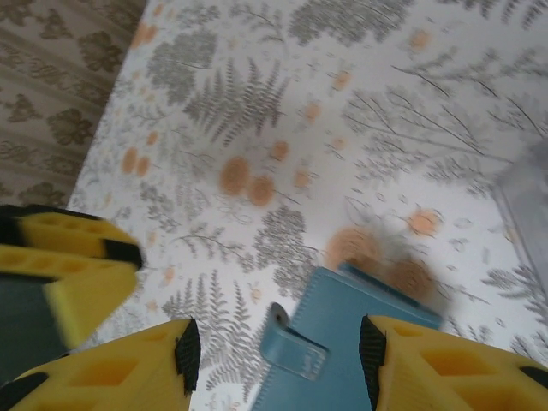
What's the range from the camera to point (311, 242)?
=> 26.2 centimeters
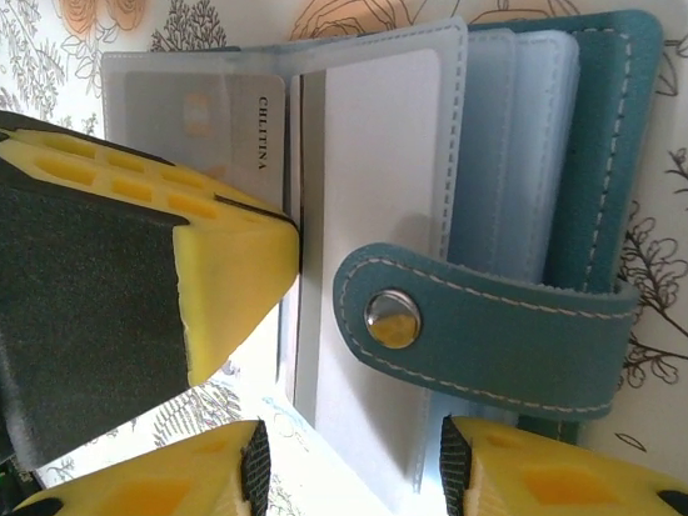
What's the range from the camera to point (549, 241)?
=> 8.3 centimeters
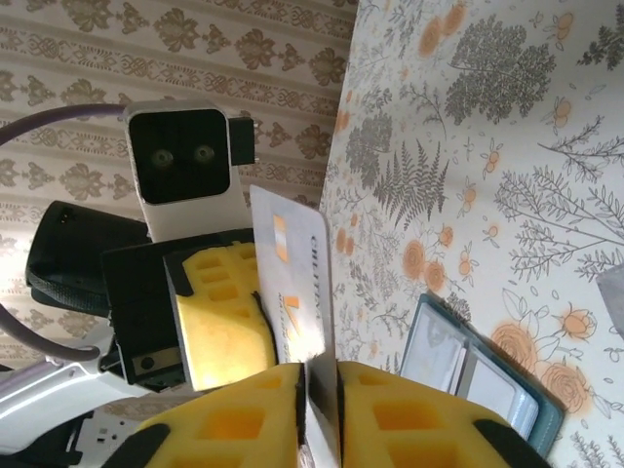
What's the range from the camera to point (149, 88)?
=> 65.7 centimeters
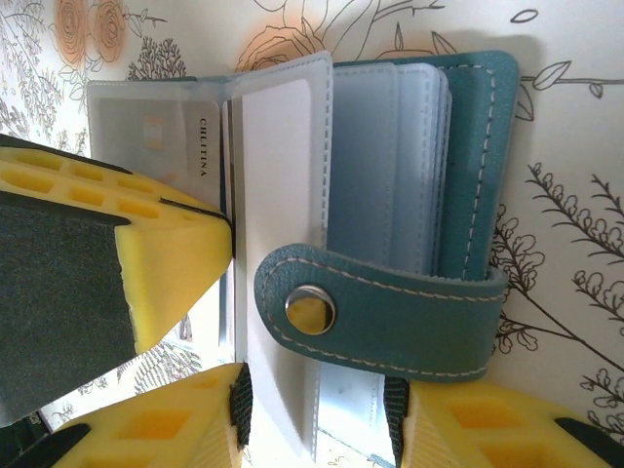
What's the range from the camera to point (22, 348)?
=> 8.0 centimeters
